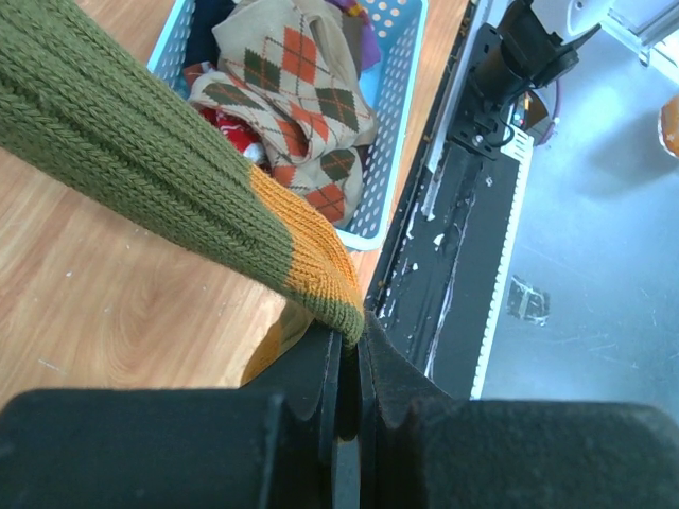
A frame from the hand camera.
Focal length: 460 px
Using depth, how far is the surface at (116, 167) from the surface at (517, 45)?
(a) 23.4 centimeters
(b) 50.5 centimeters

b

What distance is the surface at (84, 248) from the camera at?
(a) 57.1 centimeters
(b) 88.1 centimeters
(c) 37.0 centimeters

c

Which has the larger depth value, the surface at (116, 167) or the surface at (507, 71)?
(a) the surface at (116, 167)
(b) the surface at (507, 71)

b

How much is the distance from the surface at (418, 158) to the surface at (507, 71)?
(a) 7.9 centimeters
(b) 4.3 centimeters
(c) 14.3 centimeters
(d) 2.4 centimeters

c

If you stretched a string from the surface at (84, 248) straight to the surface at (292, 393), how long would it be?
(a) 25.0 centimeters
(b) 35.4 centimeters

b

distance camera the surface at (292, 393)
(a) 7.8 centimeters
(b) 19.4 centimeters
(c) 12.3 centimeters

a

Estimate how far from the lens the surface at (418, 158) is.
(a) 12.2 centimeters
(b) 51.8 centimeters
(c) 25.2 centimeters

b

